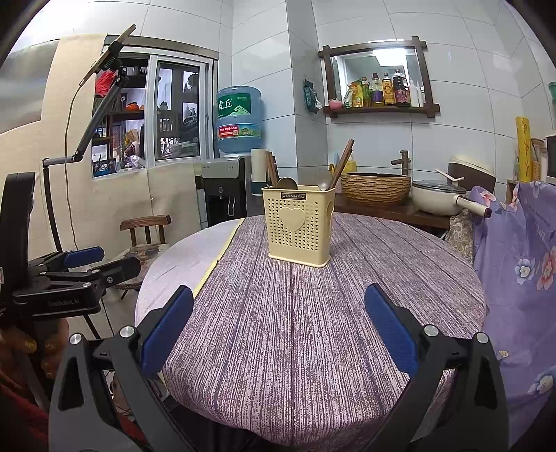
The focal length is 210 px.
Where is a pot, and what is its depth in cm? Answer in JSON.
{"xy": [433, 196], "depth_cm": 70.0}
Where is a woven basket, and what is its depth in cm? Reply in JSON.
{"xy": [371, 188], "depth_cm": 89.6}
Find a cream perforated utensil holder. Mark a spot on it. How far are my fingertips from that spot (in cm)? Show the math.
Where the fingertips would meet: at (279, 284), depth ≈ 12.9 cm
Cream perforated utensil holder: at (298, 215), depth ≈ 41.2 cm
Ahead = object depth - fingertip depth = 41.2 - 12.9 = 28.3 cm
Right of the fingertips ≈ 3.8 cm
Down from the fingertips ≈ -5.4 cm
Total distance = √(ahead² + right² + down²) = √(28.3² + 3.8² + (-5.4)²) = 29.1 cm
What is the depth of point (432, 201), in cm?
70.6
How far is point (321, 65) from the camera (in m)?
1.210
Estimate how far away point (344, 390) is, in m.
0.158
